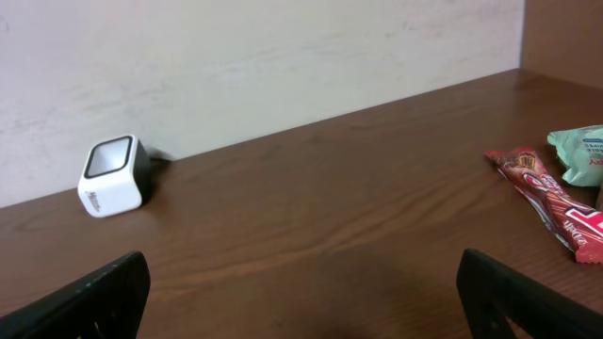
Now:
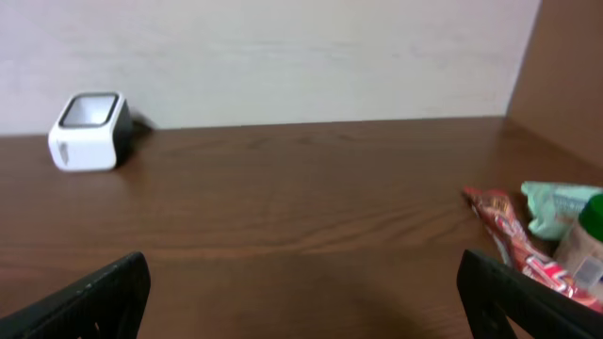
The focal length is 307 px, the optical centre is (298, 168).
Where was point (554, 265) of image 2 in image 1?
[597, 214]
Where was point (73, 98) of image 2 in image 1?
[93, 149]
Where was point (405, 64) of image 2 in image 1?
[400, 41]
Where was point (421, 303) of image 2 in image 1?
hidden
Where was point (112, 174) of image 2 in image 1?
[141, 211]
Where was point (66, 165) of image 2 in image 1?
[98, 211]
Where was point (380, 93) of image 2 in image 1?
[381, 76]
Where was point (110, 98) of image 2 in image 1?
[125, 141]
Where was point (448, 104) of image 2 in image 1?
[455, 71]
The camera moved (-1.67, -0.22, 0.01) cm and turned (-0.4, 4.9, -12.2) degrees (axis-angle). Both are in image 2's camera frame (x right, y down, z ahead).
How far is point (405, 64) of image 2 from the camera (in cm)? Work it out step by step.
Match in image 1: (400, 41)
Lens distortion: small
With the camera's turn undone = (400, 41) rotated by (0.4, -4.9, 12.2) degrees = (396, 63)
Disparity in x = 396 - 405 = -9 px, too small to triangulate
Depth by eye ≈ 58.1 cm
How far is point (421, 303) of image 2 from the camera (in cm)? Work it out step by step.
Match in image 1: hidden, so can't triangulate
Depth by eye ≈ 27.0 cm
